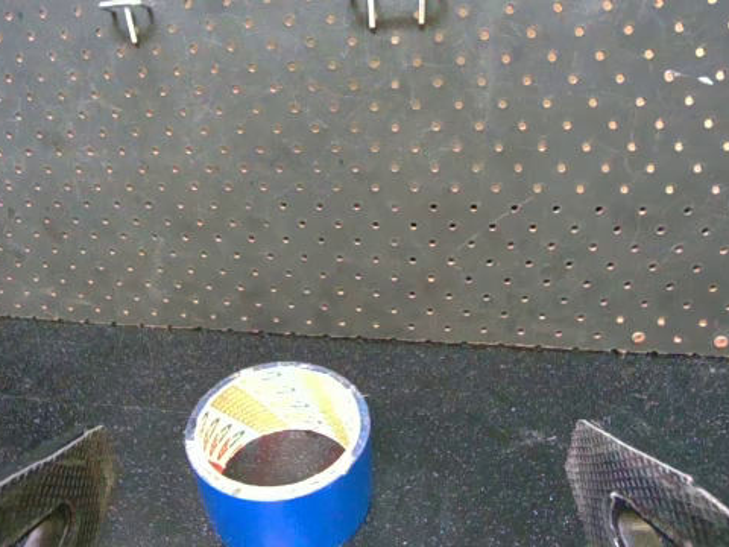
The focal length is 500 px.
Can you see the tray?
no

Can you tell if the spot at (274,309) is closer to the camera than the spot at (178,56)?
no

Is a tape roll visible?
yes

